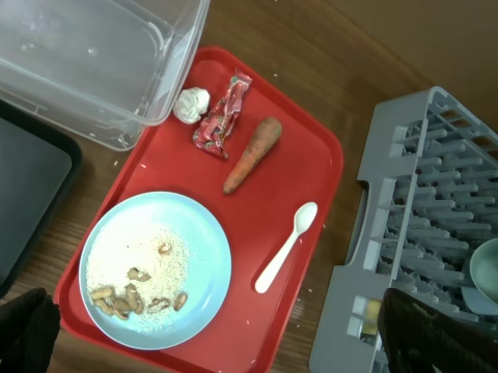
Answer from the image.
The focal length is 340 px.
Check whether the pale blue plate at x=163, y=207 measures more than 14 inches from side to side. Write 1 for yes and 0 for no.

0

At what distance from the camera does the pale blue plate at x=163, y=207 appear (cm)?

roughly 41.7 centimeters

